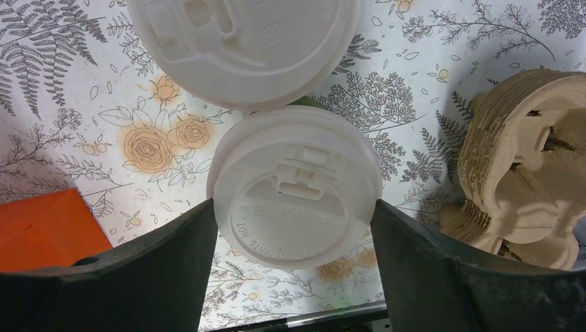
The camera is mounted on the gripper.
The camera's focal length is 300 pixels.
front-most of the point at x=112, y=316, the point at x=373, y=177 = point at x=112, y=316
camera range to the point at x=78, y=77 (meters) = 0.22
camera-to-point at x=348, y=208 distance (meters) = 0.14
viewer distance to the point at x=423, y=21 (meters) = 0.22
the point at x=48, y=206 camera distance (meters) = 0.24
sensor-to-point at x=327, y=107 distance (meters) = 0.25
